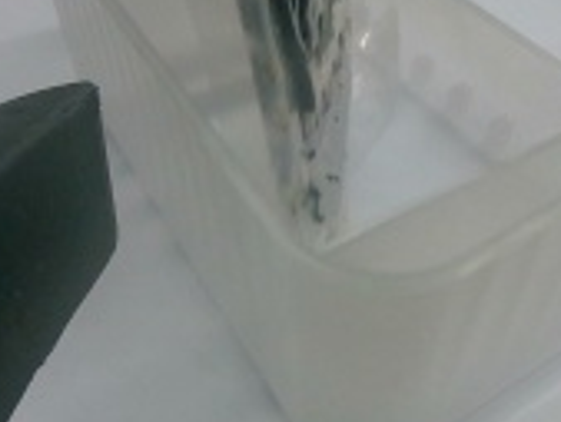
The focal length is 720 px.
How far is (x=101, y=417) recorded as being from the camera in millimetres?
214

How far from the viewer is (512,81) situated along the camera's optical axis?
10.25 inches

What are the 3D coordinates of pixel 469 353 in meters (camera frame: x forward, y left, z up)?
(0.165, -0.044, -0.033)

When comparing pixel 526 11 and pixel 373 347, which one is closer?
pixel 373 347

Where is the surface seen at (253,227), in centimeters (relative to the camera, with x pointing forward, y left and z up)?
(14.9, 0.5, -0.3)

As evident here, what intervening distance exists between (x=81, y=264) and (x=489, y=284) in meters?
0.083

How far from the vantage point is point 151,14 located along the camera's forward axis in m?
0.291

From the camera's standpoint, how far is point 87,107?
9.4 cm

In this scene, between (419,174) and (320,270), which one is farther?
(419,174)

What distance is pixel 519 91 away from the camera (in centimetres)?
25.8

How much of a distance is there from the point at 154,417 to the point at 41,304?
135 mm

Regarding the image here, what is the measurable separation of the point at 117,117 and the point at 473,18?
0.451 ft

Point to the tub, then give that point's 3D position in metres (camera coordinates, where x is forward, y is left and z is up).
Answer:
[479,290], at (0.143, -0.040, -0.016)

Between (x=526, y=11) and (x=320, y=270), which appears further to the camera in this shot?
(x=526, y=11)

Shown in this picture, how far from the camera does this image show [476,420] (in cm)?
20.5

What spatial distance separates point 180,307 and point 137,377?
0.026 meters

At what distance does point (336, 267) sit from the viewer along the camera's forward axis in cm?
13.2

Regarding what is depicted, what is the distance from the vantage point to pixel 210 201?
175 mm
